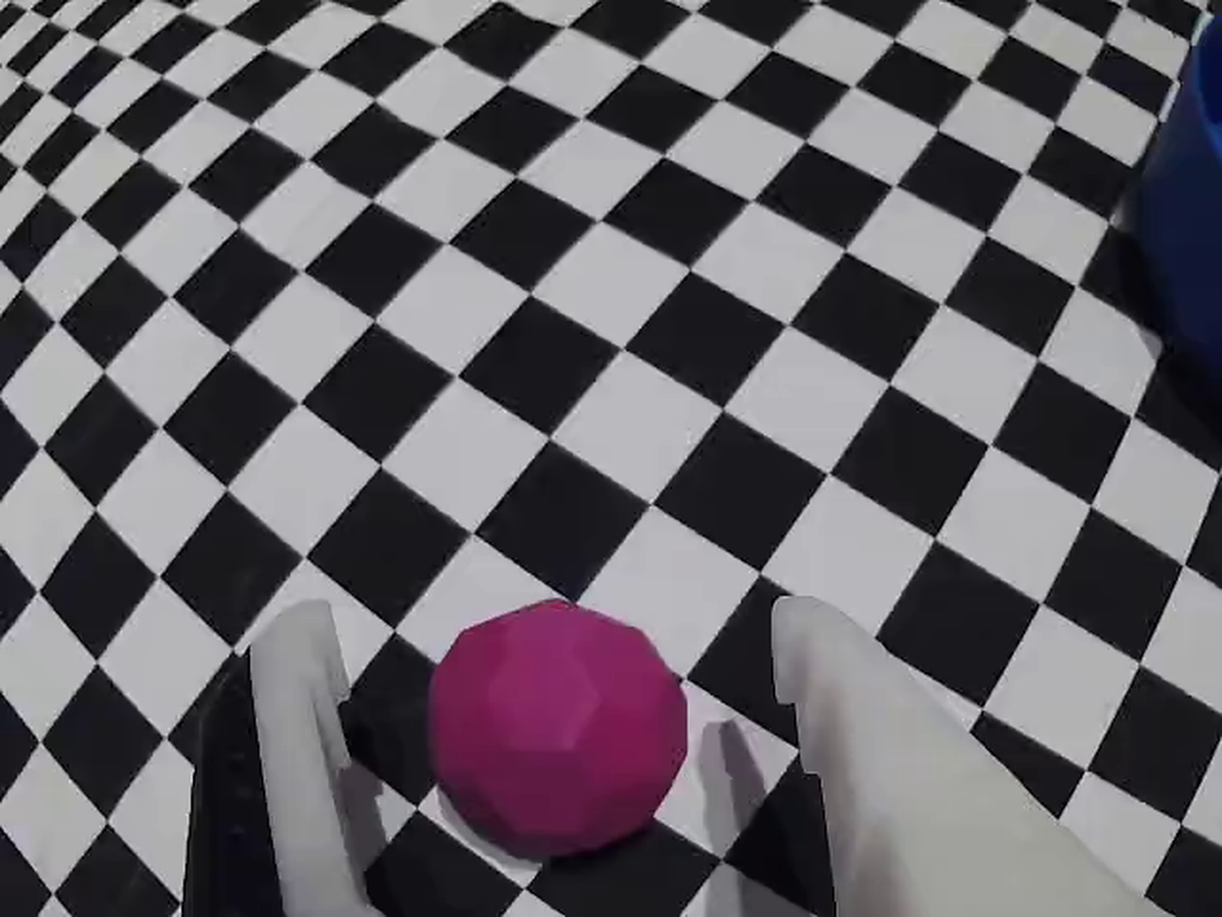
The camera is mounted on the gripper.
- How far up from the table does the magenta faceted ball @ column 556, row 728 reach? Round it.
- 0.03 metres
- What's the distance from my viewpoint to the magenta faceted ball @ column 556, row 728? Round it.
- 0.12 metres
